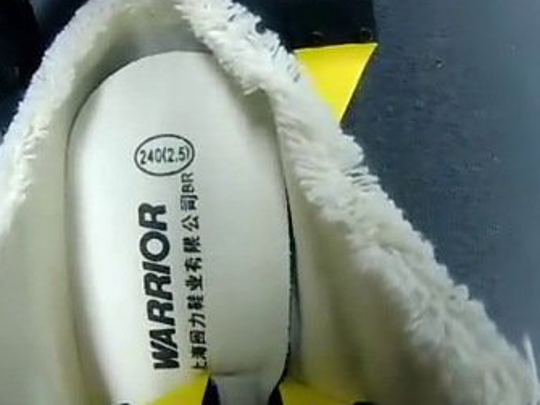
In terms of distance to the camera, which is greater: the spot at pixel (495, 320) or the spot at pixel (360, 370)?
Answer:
The spot at pixel (495, 320)
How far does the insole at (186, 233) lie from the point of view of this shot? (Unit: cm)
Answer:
~8.5 centimeters
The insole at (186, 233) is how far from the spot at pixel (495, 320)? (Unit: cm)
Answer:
~12.1 centimeters
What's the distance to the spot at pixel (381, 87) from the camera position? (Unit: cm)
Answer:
~11.4 centimeters
